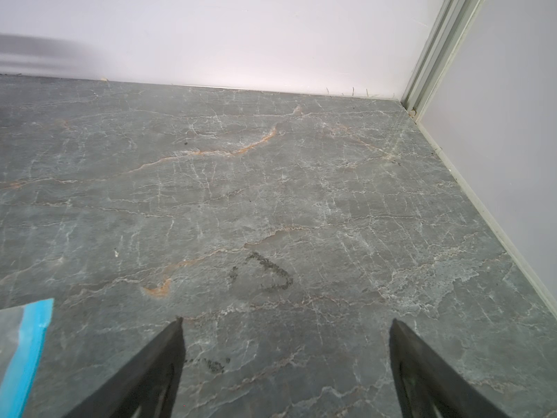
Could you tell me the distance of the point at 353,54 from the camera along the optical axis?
1.240 feet

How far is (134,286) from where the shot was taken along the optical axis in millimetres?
176

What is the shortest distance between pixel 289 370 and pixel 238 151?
0.691 ft

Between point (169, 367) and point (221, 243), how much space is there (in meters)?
0.119

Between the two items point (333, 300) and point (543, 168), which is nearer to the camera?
point (333, 300)

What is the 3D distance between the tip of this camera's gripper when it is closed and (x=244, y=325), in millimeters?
78

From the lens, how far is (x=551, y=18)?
0.224m

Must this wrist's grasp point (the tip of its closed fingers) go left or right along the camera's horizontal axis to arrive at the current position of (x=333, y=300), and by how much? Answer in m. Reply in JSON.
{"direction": "right", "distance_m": 0.040}

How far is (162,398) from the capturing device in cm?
8.4

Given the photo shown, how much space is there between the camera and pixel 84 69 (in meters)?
0.376

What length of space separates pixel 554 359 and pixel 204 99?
0.435 meters

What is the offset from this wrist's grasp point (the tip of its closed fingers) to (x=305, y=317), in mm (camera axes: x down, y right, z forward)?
(25, 17, 74)

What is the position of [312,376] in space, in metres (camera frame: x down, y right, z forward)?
(0.098, 0.021, 0.149)

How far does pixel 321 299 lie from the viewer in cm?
17.8

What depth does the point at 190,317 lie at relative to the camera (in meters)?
0.165

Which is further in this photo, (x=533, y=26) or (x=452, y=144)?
(x=452, y=144)

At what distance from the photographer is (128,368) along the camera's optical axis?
70 mm

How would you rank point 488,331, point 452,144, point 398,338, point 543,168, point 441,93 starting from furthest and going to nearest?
point 441,93 → point 452,144 → point 543,168 → point 488,331 → point 398,338

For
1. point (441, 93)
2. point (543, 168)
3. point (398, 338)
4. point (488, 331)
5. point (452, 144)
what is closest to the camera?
point (398, 338)

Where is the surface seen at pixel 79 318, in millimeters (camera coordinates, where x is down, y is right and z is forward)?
(67, -131, 161)

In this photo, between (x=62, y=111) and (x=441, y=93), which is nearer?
(x=62, y=111)

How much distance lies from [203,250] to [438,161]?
29.9 centimetres

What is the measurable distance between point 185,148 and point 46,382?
20.6 cm

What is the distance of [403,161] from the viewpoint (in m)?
0.290

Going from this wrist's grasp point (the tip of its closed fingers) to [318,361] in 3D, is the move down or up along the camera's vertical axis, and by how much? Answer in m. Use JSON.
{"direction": "down", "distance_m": 0.045}

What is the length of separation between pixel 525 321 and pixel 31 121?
525 mm

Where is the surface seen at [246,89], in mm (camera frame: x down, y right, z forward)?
(-198, -55, 408)
